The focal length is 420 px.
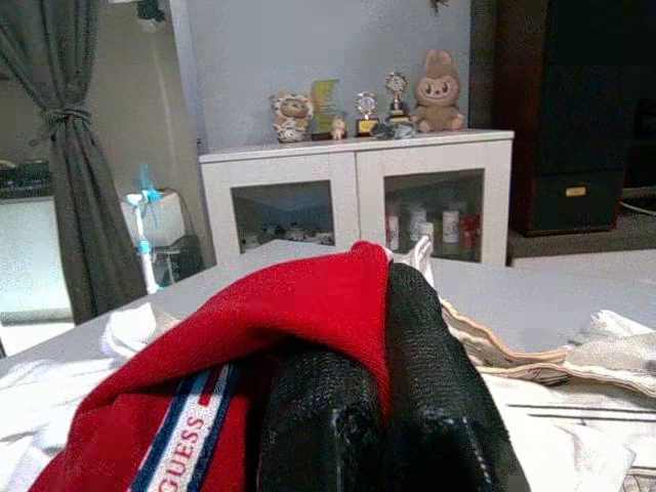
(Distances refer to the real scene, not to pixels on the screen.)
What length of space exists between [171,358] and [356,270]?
0.038 metres

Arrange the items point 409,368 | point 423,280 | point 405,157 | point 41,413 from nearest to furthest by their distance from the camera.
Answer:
point 409,368 → point 423,280 → point 41,413 → point 405,157

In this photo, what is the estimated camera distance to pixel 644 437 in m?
0.235

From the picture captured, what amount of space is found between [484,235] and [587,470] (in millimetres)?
903

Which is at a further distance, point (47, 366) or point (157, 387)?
point (47, 366)

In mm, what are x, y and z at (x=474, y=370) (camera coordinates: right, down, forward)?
(22, 20, 63)

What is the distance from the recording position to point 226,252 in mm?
1060

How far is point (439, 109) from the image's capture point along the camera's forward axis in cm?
124.5

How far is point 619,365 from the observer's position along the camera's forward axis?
0.294m

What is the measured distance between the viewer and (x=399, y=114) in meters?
1.272

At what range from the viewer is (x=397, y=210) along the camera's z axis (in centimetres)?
110.6

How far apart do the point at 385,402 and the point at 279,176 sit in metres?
0.969

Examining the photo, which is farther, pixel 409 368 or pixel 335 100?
pixel 335 100

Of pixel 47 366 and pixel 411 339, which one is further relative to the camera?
pixel 47 366

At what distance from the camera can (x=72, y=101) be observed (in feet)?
3.929

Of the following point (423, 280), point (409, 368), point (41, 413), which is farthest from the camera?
point (41, 413)

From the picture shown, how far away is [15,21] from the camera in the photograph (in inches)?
44.16

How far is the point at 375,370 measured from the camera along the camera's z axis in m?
0.062

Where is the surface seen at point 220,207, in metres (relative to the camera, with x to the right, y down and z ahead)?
(-0.260, -0.080, 1.023)

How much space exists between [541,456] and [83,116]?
1.379 m

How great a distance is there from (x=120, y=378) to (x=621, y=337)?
392 mm

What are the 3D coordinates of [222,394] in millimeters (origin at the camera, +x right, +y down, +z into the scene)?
(-18, 27, 73)

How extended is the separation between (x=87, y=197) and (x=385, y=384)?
1376 mm
